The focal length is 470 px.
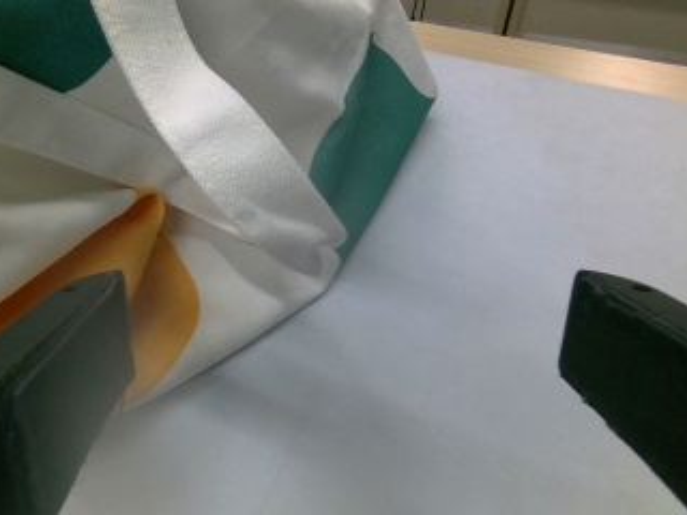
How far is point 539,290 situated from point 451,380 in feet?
0.212

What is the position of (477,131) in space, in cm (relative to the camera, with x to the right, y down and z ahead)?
(8.4, -8.0, 30.4)

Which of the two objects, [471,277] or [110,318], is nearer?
[110,318]

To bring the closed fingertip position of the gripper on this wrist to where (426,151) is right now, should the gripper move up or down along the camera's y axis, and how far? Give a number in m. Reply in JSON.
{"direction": "up", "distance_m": 0.072}

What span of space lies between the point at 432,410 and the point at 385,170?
0.428 feet

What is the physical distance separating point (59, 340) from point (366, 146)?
207 mm

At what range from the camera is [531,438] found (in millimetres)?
177

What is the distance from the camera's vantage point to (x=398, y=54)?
27.7 centimetres

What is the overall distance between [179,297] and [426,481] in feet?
0.394

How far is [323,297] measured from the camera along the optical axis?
0.219 meters

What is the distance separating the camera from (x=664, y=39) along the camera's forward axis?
1.382m

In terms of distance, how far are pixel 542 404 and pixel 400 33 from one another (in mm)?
217

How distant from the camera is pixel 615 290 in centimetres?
8.6

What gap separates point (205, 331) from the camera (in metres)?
0.189

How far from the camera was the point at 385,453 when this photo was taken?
17.3cm

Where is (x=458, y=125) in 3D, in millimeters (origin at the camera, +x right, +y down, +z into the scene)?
(73, -86, 309)

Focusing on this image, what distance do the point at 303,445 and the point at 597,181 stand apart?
0.704ft

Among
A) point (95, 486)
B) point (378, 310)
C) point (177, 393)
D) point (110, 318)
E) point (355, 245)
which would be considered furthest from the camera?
point (355, 245)

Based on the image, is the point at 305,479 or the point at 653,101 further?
the point at 653,101

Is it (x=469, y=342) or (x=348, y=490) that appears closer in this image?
(x=348, y=490)

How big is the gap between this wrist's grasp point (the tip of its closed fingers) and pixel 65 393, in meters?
0.063

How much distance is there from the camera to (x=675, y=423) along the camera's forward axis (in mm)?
74

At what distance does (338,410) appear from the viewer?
183 mm

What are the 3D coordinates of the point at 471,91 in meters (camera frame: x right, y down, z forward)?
(0.089, -0.118, 0.338)

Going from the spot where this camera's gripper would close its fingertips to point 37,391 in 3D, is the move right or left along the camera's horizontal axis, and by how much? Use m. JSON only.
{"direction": "left", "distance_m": 0.040}

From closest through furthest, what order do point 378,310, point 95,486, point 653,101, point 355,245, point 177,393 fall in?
1. point 95,486
2. point 177,393
3. point 378,310
4. point 355,245
5. point 653,101

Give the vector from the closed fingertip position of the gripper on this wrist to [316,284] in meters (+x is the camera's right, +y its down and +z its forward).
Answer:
(-0.011, 0.006, 0.104)
